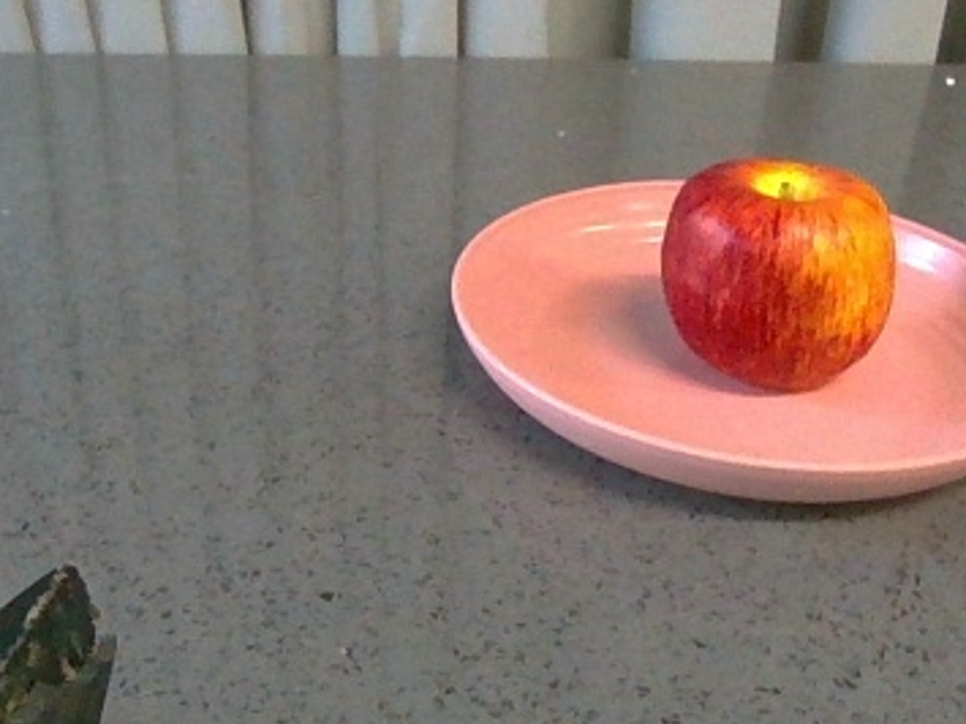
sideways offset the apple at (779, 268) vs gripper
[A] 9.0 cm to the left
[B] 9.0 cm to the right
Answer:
B
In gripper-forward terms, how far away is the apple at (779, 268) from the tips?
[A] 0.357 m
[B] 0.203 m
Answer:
B
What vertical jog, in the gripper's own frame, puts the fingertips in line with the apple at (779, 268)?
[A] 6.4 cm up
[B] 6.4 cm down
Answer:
B
